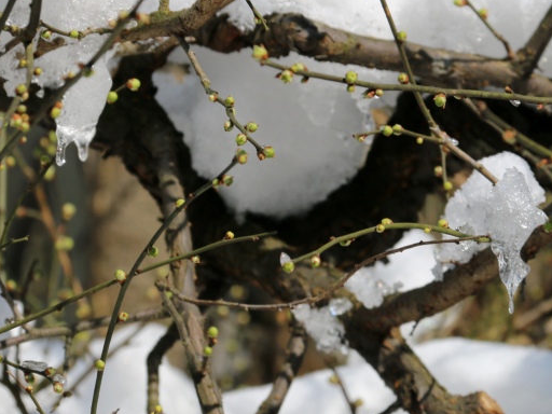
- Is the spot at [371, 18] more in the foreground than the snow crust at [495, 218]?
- no
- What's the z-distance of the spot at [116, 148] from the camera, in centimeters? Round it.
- ~62 cm
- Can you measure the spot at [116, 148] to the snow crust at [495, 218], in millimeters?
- ~257 mm
